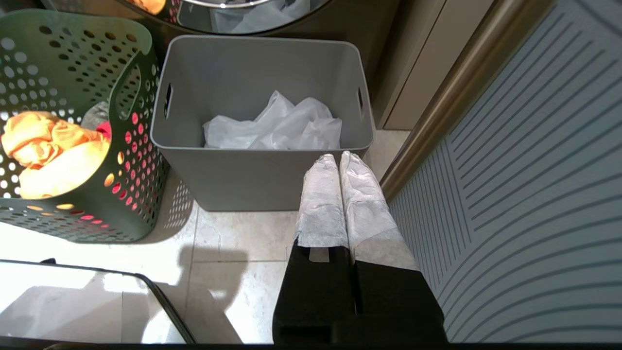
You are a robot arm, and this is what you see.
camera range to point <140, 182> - 23 inches
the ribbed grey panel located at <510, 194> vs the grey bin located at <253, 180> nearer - The ribbed grey panel
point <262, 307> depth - 25 inches
